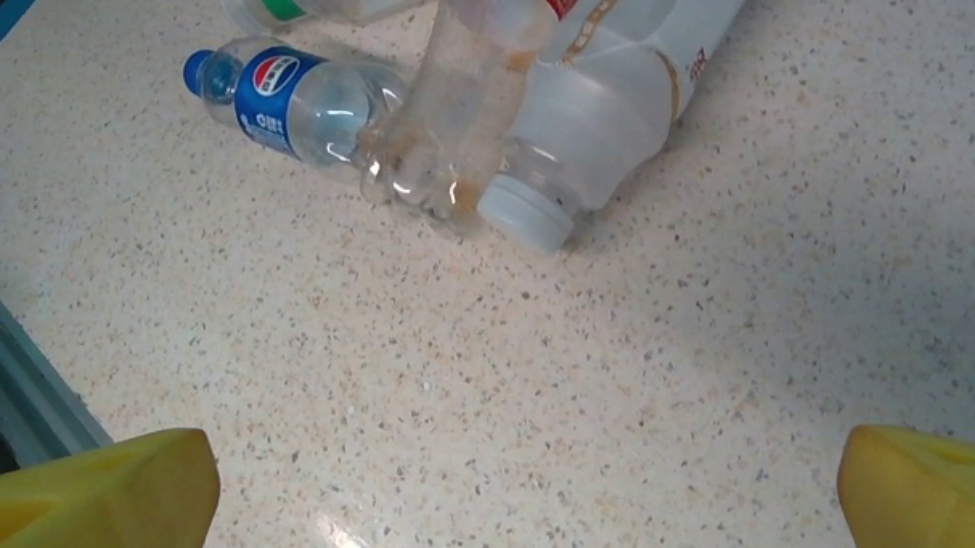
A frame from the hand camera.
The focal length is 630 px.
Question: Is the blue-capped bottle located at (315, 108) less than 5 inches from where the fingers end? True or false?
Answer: False.

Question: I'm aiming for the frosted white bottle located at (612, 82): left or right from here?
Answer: right

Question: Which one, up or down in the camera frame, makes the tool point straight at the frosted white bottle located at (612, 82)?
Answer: Up from the camera's view.

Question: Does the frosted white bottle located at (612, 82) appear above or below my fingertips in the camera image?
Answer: In the camera image, the frosted white bottle located at (612, 82) is above the fingertips.

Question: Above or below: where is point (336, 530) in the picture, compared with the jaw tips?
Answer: In the picture, point (336, 530) is below the jaw tips.

